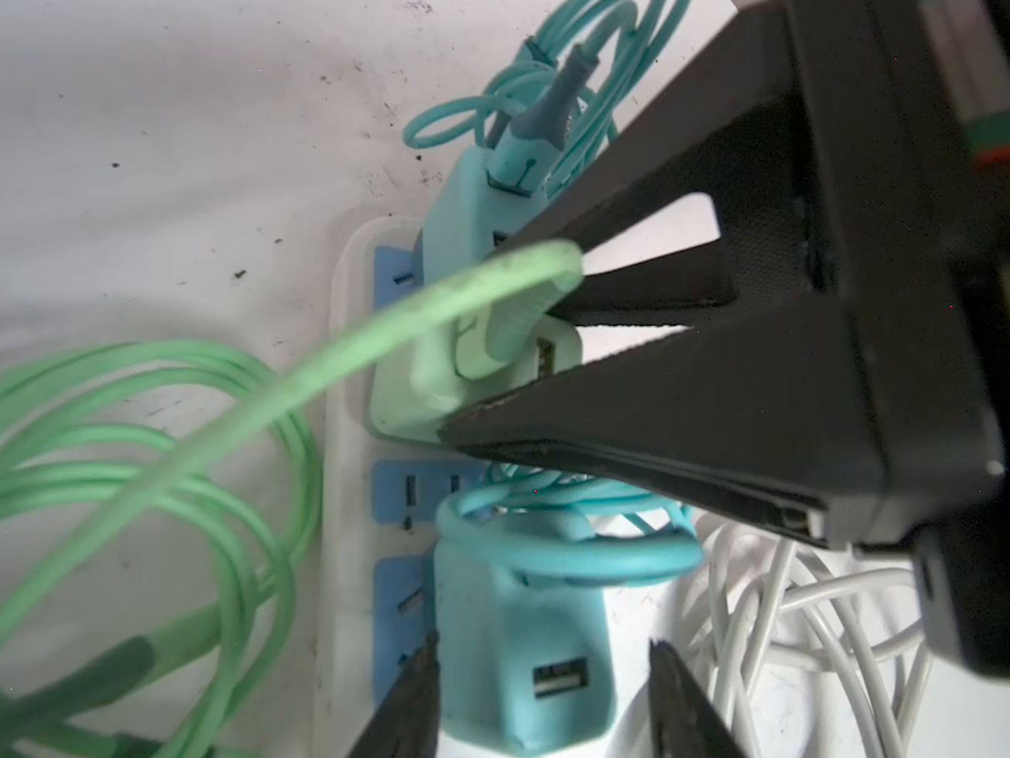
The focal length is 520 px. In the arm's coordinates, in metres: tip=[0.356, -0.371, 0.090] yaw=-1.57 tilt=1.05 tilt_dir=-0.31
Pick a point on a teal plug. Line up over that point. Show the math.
Teal plug: at (525, 638)
Going straight down, the gripper lands at: (517, 665)
Error right in the picture: about 0.002 m
Error up in the picture: about 0.004 m
Picture right, in the arm's axes = (cos(yaw), sin(yaw)) = (cos(-1.57), sin(-1.57)) = (0.001, -1.000)
Picture up, in the arm's axes = (-sin(yaw), cos(yaw)) = (1.000, 0.001)
Move = error right * picture right + error up * picture up = 0.002 * (0.001, -1.000) + 0.004 * (1.000, 0.001) = (0.004, -0.002) m
New position = tip + move = (0.356, -0.371) + (0.004, -0.002) = (0.360, -0.373) m
Distance to move = sqrt(0.004^2 + (-0.002)^2) = 0.004 m
Lined up before moving (within 0.02 m)? 0.004 < 0.02, so yes
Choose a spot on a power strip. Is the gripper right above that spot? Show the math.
Power strip: at (350, 478)
Going straight down, the gripper lands at: (517, 665)
Error right in the picture: about -0.031 m
Error up in the picture: about 0.044 m
Picture right, in the arm's axes = (cos(yaw), sin(yaw)) = (cos(-1.57), sin(-1.57)) = (0.001, -1.000)
Picture up, in the arm's axes = (-sin(yaw), cos(yaw)) = (1.000, 0.001)
Move = error right * picture right + error up * picture up = -0.031 * (0.001, -1.000) + 0.044 * (1.000, 0.001) = (0.044, 0.031) m
New position = tip + move = (0.356, -0.371) + (0.044, 0.031) = (0.400, -0.340) m
Distance to move = sqrt(0.044^2 + 0.031^2) = 0.054 m
Lined up (within 0.02 m)? 0.054 >= 0.02, so no
